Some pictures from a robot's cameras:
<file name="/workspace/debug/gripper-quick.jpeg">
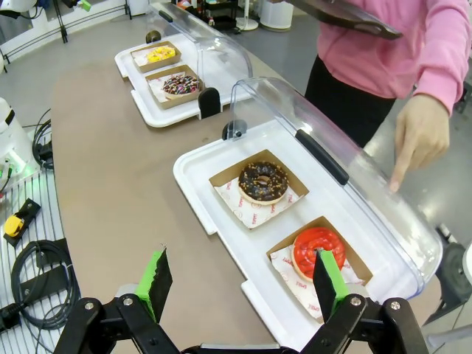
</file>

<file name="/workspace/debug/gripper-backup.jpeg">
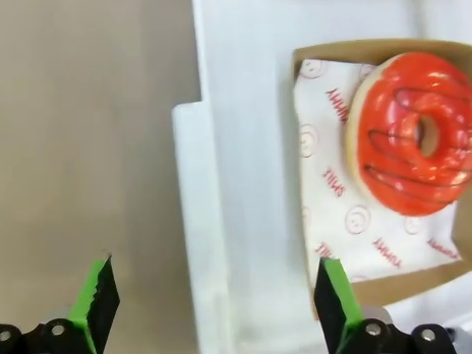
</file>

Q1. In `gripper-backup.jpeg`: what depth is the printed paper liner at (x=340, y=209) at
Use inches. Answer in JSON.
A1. {"value_in": 8.4}

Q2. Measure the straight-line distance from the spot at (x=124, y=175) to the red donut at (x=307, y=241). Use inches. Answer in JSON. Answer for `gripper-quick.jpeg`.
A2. {"value_in": 15.1}

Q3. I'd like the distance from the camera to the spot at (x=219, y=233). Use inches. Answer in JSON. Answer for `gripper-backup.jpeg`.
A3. {"value_in": 7.5}

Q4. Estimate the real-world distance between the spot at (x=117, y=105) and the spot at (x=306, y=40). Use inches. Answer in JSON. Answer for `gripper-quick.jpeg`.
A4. {"value_in": 118.8}

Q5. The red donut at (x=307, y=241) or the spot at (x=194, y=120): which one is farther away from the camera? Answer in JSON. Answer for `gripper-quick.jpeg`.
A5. {"value": "spot at (x=194, y=120)"}

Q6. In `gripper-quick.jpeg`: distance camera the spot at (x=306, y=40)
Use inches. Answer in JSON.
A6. {"value_in": 116.0}

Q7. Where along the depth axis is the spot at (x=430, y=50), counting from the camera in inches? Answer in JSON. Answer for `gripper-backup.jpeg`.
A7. {"value_in": 7.3}

